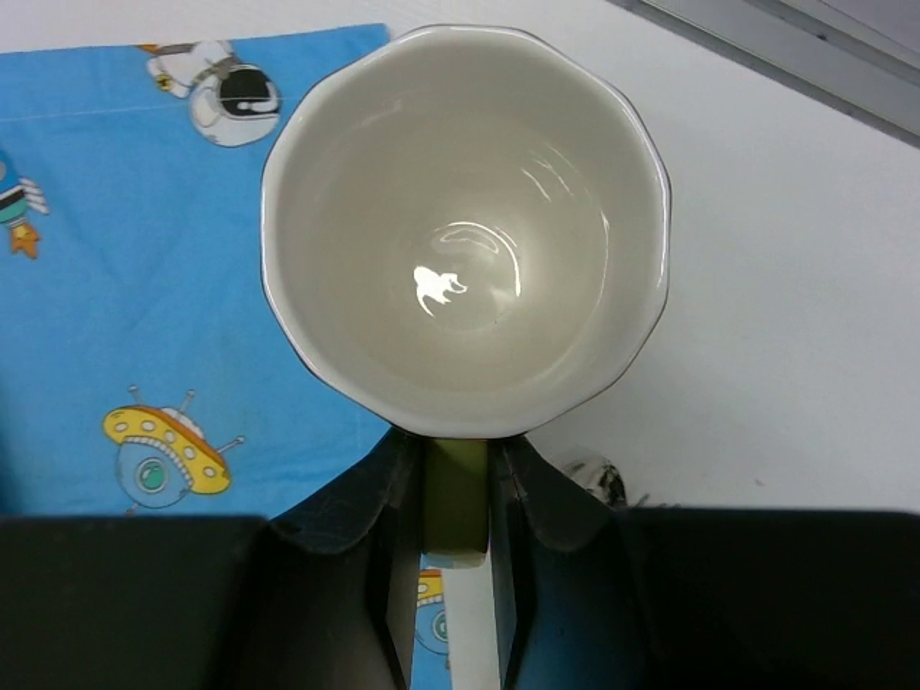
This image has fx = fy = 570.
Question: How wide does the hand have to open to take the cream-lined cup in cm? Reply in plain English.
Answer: My estimate is 8.2 centimetres.

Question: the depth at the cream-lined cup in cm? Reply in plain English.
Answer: Around 13.1 centimetres.

